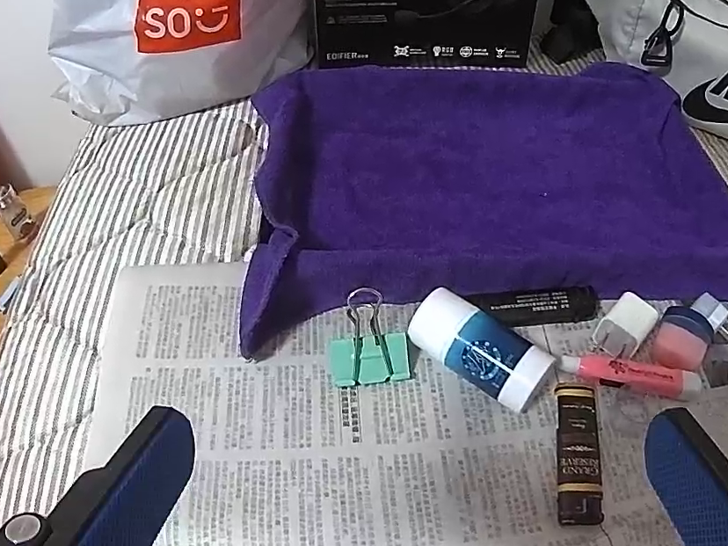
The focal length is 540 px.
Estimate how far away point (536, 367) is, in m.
0.262
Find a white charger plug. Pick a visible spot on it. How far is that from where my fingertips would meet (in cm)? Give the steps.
Where the fingertips would meet: at (420, 398), depth ≈ 13.1 cm
White charger plug: at (626, 324), depth ≈ 29.0 cm
Ahead = object depth − fingertip depth = 29.0 − 13.1 = 15.9 cm
Right of the fingertips ≈ 11.7 cm
Down from the fingertips ≈ 0.3 cm
Distance = √(ahead² + right² + down²) = √(15.9² + 11.7² + 0.3²) = 19.7 cm
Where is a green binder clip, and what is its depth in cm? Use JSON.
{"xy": [369, 357], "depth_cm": 28.5}
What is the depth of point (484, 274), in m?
0.310
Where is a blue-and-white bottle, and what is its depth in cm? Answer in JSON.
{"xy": [481, 348], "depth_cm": 26.9}
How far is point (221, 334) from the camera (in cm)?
30.2
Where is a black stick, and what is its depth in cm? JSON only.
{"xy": [536, 302], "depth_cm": 31.4}
